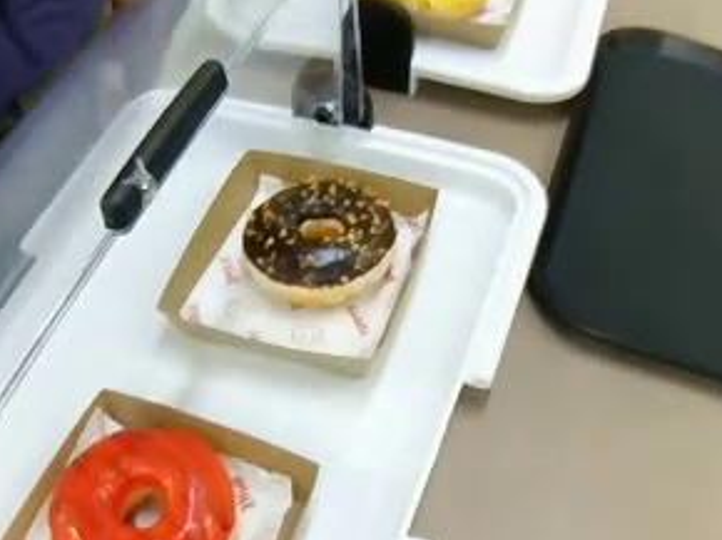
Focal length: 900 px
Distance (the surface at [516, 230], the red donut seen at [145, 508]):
284 millimeters
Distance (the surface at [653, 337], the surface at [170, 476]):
303 millimeters
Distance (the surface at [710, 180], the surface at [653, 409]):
215 millimeters
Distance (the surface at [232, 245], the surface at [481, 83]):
229 millimeters
